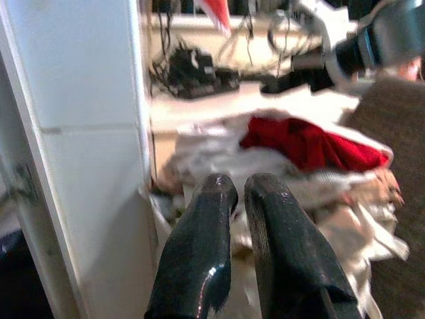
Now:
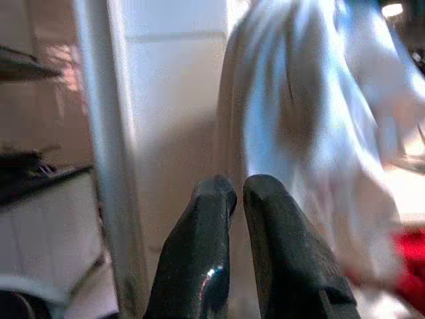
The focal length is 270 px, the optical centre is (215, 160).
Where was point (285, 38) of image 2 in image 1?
out of view
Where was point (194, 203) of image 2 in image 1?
on the gripper
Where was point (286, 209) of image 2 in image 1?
on the gripper
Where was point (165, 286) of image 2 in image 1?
on the gripper
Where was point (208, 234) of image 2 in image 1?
on the gripper
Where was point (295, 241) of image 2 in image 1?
on the gripper
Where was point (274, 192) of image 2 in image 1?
on the gripper
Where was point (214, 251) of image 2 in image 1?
on the gripper
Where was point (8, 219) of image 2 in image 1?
out of view
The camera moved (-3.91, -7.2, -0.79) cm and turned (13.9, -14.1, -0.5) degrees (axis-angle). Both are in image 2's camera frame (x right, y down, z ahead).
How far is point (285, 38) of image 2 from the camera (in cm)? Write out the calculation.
Match in image 1: out of view, so can't triangulate
Depth ≈ 20.2 cm
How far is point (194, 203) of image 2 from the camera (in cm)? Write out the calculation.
Match in image 1: it moves with the camera, so can't triangulate
Depth ≈ 7.8 cm
